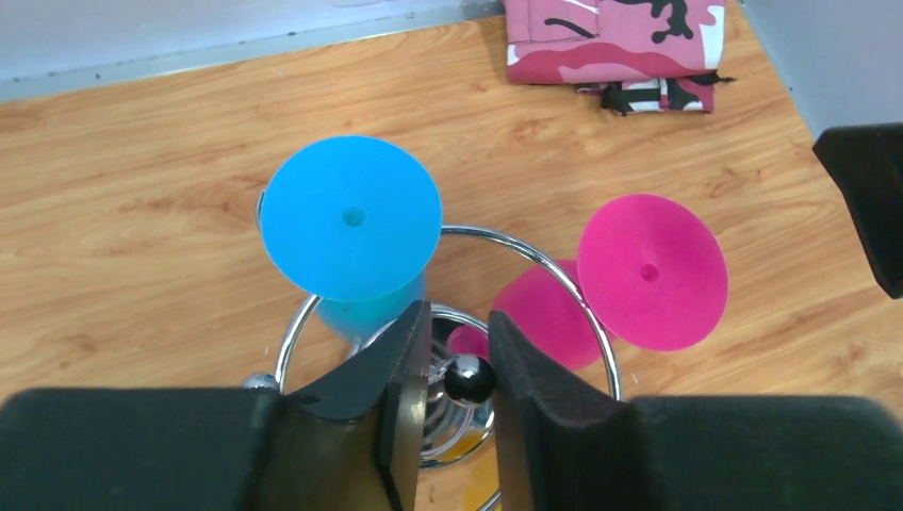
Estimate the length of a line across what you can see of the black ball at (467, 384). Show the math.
Actual size ≈ 1.3 cm
Edge pixels: (461, 401), (479, 357)
Size in pixels = √((479 - 461)² + (401 - 357)²) = 48 px
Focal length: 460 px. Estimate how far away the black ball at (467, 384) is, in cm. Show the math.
Depth = focal length · actual size / size in pixels = 460 · 1.3 / 48 = 12.5 cm
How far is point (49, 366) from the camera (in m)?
0.366
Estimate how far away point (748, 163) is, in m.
0.542
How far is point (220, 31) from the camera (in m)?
0.468
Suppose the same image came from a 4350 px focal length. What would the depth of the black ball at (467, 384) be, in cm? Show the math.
Depth = focal length · actual size / size in pixels = 4350 · 1.3 / 48 = 117.8 cm
